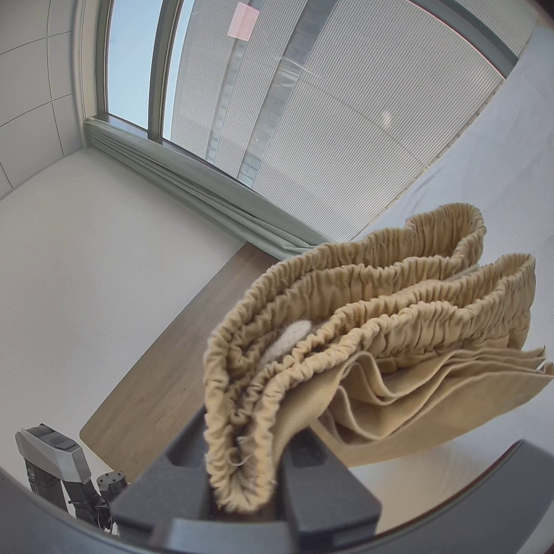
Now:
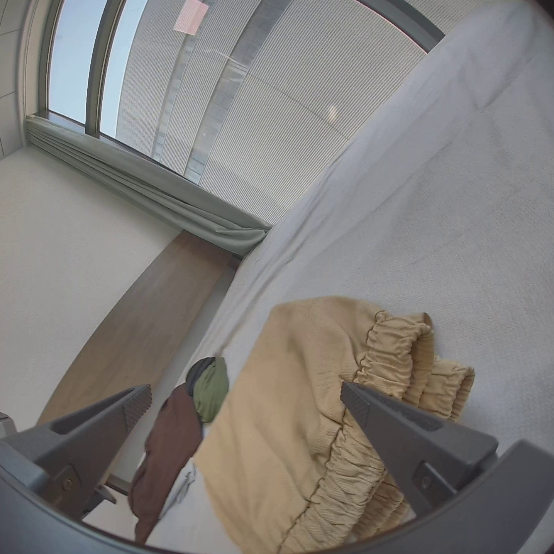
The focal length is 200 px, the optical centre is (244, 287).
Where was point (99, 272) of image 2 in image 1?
[162, 280]
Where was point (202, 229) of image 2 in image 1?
[269, 244]
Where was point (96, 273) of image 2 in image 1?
[159, 281]
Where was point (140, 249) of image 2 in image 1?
[204, 260]
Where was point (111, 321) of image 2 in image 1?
[173, 332]
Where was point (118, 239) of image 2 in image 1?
[182, 247]
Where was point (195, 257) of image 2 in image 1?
[259, 271]
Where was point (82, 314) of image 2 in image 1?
[144, 321]
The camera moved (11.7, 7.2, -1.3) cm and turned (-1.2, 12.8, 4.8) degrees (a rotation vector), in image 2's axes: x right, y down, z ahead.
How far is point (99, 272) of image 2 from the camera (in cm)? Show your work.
Same point in image 1: (162, 280)
Lens distortion: too large to triangulate
Depth by eye ≈ 98.3 cm
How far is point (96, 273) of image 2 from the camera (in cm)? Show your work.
Same point in image 1: (159, 281)
Lens distortion: too large to triangulate
Depth by eye ≈ 97.2 cm
